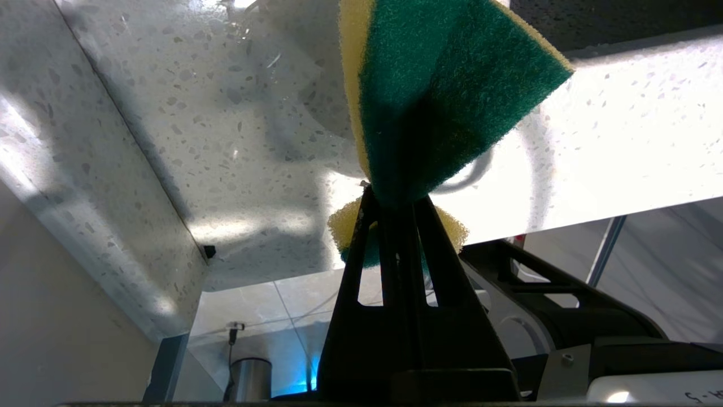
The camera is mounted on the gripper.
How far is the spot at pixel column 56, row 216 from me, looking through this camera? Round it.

Around 0.12 m

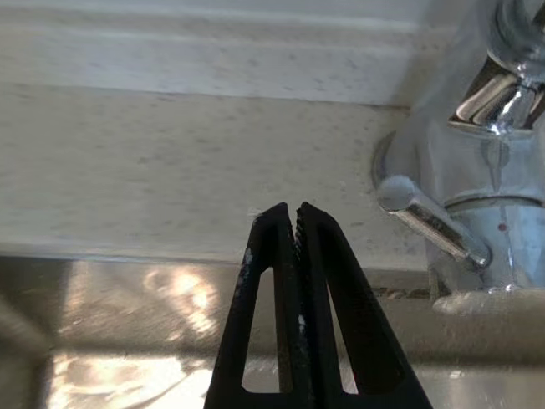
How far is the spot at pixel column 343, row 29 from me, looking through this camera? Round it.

Around 0.27 m

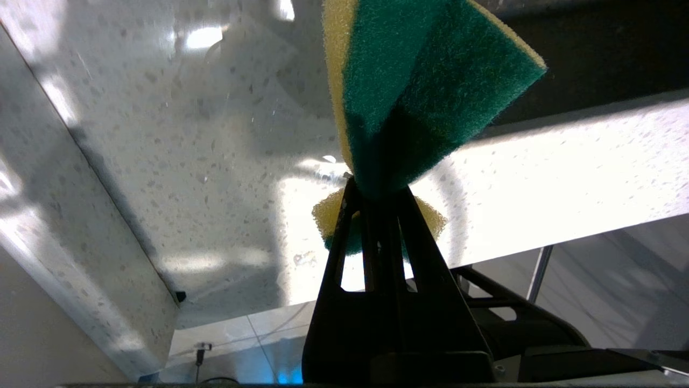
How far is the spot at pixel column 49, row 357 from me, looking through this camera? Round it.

Around 0.14 m

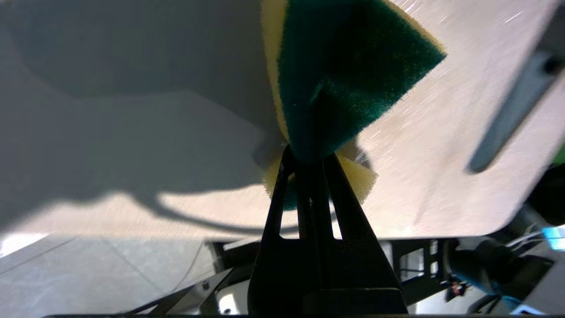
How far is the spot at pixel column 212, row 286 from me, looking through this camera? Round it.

Around 0.37 m

